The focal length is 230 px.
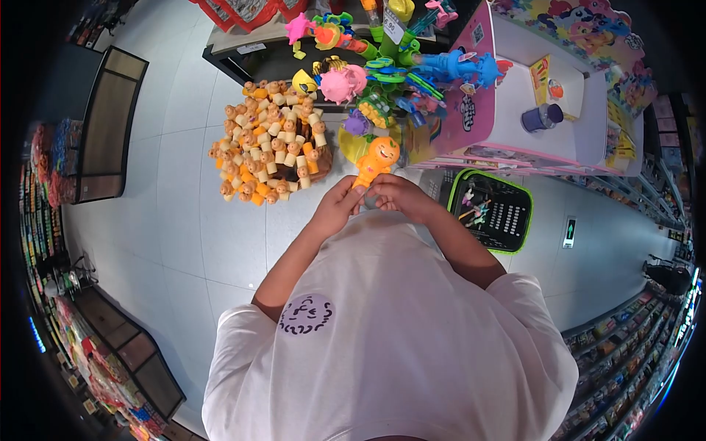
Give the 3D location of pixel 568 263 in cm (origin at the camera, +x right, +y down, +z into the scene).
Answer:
(187.3, 41.9, 141.2)

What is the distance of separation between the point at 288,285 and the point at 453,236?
316mm

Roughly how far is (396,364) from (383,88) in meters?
0.522

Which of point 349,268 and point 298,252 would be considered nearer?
point 349,268

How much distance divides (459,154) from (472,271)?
0.476m

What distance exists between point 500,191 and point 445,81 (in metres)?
1.006

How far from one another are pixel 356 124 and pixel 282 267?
0.370m

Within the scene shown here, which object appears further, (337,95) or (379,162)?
(379,162)

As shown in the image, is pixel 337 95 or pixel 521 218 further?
pixel 521 218

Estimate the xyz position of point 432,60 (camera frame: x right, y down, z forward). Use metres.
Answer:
(0.124, -0.286, 0.327)

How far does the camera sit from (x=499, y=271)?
0.363 metres

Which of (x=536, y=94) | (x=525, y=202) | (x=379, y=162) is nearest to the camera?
(x=379, y=162)

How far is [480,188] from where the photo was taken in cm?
129.1

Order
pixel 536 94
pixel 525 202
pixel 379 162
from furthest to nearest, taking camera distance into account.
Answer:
pixel 525 202, pixel 536 94, pixel 379 162

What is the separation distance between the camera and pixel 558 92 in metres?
0.398

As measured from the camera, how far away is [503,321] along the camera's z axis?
0.663 feet

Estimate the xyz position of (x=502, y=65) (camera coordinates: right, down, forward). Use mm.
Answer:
(318, -350, 360)

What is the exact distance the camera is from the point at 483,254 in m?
0.379

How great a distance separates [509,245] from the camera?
1051 mm

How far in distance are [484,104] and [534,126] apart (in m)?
0.189

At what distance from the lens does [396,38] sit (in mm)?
259

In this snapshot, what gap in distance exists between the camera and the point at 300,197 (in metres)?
1.324

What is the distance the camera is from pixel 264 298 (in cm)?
36.4
